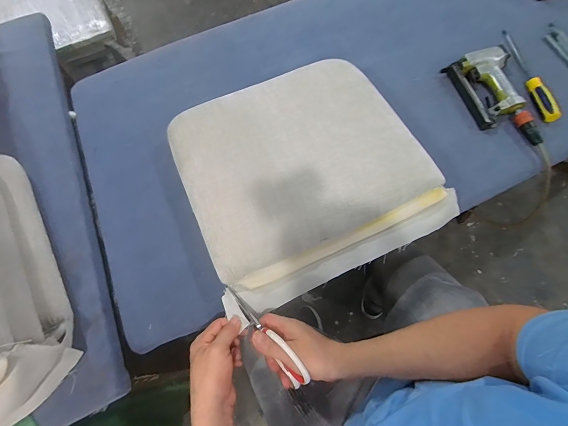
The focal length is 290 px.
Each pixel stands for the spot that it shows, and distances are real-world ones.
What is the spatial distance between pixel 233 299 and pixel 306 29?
71.6cm

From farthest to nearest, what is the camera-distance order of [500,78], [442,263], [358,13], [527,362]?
[442,263] > [358,13] > [500,78] > [527,362]

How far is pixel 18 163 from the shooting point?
0.566 metres

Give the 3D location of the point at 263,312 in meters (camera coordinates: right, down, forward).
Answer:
(-0.036, 0.168, 0.498)

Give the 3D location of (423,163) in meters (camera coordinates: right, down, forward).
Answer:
(0.246, -0.088, 0.517)

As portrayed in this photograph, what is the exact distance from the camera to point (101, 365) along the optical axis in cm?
43.1

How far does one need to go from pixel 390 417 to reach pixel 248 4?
8.079 ft

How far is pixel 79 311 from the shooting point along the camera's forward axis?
462 millimetres

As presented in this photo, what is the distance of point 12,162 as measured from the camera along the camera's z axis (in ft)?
1.834

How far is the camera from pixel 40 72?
0.717 meters

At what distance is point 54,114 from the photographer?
66.3 centimetres

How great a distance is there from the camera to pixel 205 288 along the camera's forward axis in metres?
0.519

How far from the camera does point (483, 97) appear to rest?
621 mm

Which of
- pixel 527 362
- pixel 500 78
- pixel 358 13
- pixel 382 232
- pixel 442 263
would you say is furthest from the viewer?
pixel 442 263

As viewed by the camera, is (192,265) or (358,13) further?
(358,13)

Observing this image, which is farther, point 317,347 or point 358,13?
point 358,13

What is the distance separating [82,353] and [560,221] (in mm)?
1699

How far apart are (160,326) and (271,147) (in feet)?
1.223

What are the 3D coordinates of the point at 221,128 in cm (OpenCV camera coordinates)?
(-12.4, -16.6, 58.0)

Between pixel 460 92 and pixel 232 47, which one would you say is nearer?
pixel 460 92

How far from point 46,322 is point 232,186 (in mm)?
338

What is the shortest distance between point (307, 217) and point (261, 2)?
7.113 ft

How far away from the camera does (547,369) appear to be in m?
0.270
